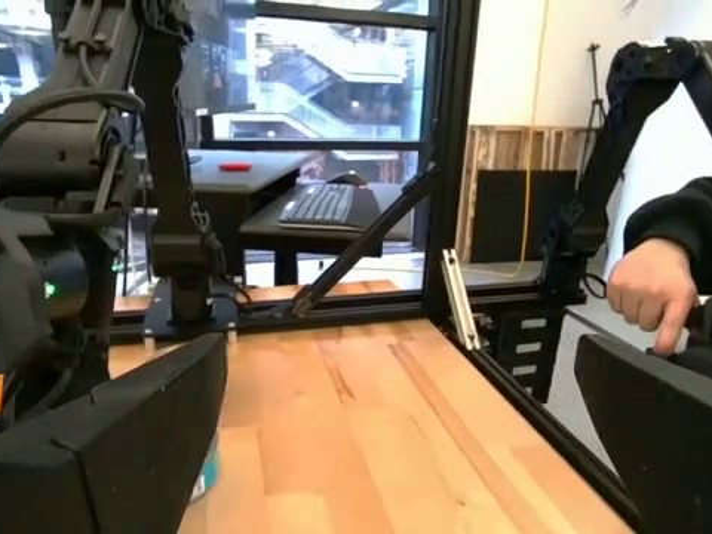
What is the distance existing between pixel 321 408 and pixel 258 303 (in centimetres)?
28.7

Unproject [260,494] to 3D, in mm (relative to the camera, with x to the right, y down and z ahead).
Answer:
(-89, 211, 440)

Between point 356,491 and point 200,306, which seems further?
point 200,306

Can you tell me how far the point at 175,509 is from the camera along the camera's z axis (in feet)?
0.276

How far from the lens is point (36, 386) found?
11.11 inches

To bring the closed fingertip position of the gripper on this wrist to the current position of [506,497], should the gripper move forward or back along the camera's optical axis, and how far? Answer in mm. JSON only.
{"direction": "forward", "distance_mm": 347}

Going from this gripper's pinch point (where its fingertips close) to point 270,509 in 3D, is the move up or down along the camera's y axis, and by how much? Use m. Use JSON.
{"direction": "down", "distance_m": 0.196}

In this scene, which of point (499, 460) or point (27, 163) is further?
point (499, 460)

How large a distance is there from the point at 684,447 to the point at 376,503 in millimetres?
412

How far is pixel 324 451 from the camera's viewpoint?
50.3cm

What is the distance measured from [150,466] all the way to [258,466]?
44.0 cm

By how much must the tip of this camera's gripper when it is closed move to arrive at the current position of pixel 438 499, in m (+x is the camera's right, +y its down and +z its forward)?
(0.068, 0.198, 0.339)

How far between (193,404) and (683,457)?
0.274 ft

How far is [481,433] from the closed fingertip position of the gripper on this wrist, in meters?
0.493

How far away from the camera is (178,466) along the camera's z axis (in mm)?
85

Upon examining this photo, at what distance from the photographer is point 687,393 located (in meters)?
0.074

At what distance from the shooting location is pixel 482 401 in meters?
0.615

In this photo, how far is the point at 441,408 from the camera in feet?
1.944

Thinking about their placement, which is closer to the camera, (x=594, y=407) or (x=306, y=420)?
(x=594, y=407)

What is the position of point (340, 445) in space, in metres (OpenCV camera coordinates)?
(-0.017, 0.193, 0.516)

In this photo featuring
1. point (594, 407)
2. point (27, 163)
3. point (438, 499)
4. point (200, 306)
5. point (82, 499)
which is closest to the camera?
point (82, 499)

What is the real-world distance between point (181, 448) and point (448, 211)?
0.725 m

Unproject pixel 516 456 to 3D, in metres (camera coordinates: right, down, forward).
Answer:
(0.174, 0.204, 0.515)

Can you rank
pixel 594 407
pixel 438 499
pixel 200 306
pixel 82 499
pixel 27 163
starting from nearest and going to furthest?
pixel 82 499 → pixel 594 407 → pixel 27 163 → pixel 438 499 → pixel 200 306

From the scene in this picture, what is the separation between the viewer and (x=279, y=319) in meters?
0.776

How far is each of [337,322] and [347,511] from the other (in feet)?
1.306

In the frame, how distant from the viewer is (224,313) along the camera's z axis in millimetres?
713
